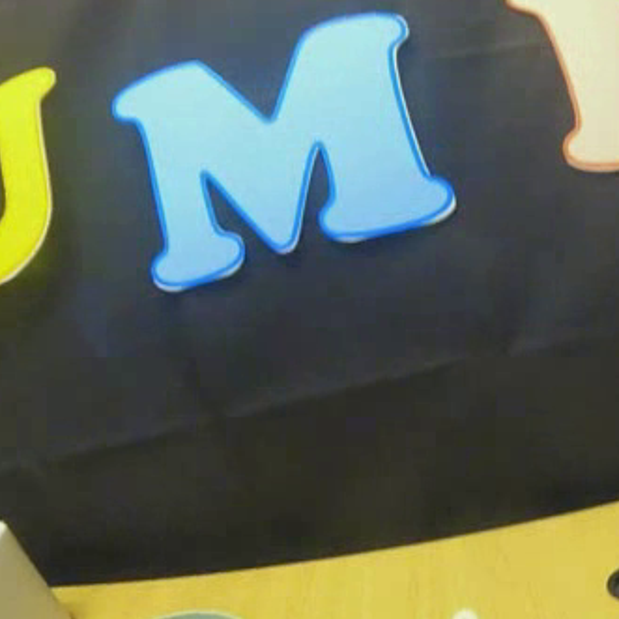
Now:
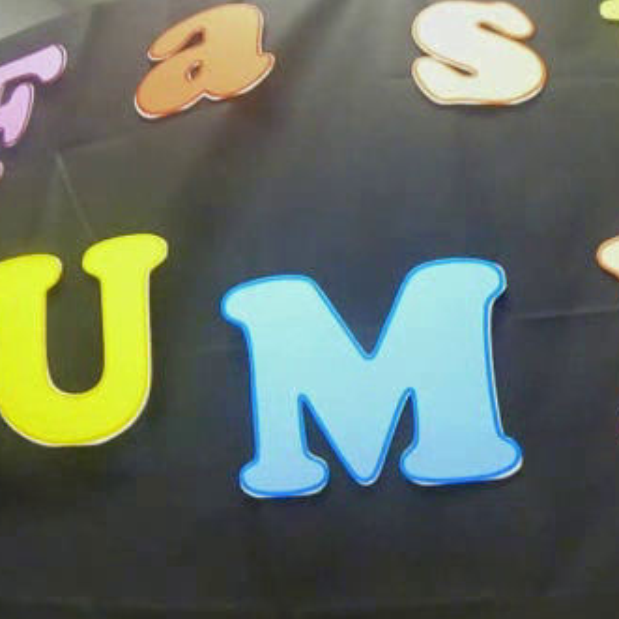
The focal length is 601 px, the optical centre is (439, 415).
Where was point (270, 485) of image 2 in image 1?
[184, 273]
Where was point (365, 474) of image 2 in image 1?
[283, 240]
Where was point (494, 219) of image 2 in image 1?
out of view
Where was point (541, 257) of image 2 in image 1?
[446, 8]
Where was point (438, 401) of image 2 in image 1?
[351, 149]
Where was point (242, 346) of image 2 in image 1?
[137, 141]
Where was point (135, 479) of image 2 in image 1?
[52, 311]
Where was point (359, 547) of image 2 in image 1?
[291, 326]
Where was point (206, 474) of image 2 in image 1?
[120, 284]
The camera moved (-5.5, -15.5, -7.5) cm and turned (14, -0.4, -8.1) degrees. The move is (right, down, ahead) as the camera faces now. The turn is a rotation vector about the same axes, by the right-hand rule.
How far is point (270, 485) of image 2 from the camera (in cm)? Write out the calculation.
In image 1: (184, 273)
Lens distortion: too large to triangulate
Depth by eye: about 71.2 cm
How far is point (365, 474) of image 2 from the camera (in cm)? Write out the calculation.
In image 1: (283, 240)
Lens distortion: too large to triangulate
Depth by eye: about 71.2 cm
